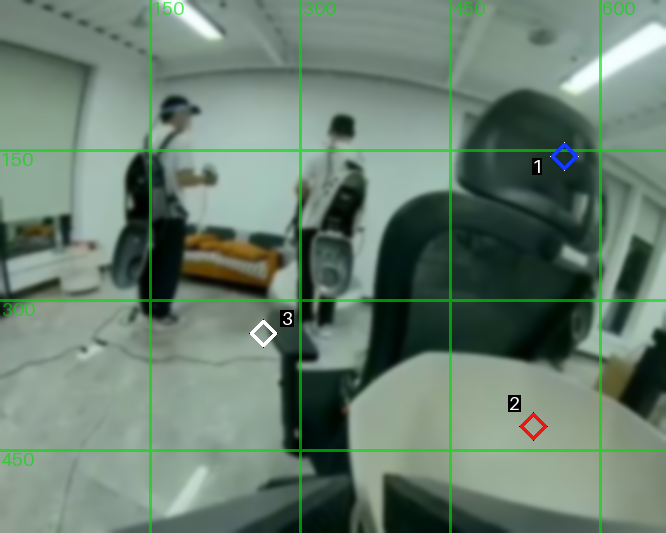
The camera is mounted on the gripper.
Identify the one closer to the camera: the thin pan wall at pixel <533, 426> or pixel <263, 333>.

the thin pan wall at pixel <533, 426>

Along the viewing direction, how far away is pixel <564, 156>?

32 cm

